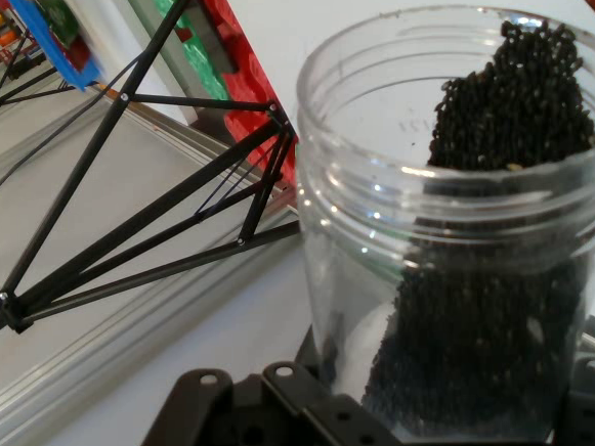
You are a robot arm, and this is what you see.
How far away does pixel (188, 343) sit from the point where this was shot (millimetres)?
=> That's 987 mm.
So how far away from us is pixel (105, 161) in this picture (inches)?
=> Pixel (105, 161) sits about 80.2 in away.
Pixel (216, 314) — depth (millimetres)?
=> About 1012 mm.
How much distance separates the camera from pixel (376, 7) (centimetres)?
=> Approximately 42.4 cm.
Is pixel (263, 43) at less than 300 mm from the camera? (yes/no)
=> No
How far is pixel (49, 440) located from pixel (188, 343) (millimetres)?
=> It comes to 257 mm.
